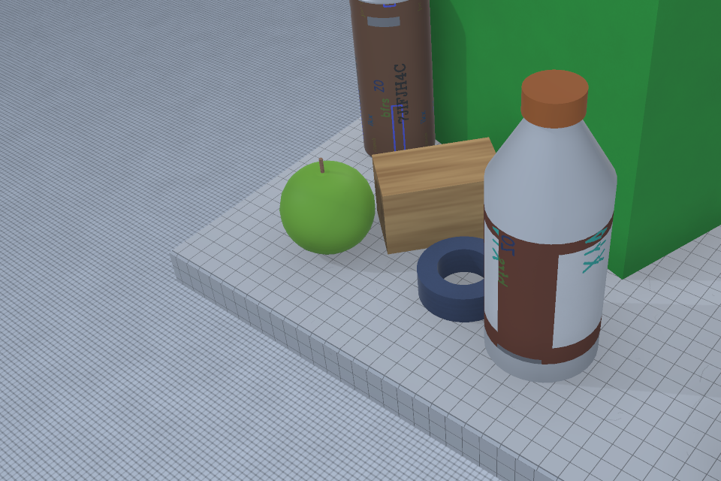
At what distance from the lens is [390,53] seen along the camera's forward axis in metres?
0.609

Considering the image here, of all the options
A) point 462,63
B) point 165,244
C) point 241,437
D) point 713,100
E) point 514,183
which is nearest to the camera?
point 514,183

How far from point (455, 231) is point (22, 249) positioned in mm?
1350

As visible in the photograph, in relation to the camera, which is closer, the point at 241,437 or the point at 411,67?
the point at 411,67

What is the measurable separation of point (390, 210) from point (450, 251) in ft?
0.150

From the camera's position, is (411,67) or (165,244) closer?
(411,67)

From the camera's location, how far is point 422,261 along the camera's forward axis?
562mm

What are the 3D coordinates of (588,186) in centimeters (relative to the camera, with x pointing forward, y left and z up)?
(43.1, -10.6, 2.5)

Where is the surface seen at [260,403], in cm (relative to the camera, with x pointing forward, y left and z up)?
(140.7, 15.3, -24.9)

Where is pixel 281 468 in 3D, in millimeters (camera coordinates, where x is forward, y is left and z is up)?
(1313, 113, -325)

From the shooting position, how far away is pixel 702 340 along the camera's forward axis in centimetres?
51.9

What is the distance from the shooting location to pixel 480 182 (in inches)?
22.50

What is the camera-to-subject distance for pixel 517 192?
1.429 ft

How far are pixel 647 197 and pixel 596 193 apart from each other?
0.109 meters

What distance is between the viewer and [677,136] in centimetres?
51.3

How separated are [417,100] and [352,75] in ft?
5.001

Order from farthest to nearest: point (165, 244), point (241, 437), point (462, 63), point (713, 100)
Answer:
point (165, 244)
point (241, 437)
point (462, 63)
point (713, 100)

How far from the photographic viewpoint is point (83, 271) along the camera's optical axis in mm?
1682

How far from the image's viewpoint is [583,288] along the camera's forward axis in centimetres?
46.5

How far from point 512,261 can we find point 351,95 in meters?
1.645

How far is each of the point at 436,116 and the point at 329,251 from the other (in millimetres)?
156

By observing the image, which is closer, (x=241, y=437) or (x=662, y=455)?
(x=662, y=455)

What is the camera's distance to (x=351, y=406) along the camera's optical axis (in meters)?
1.389
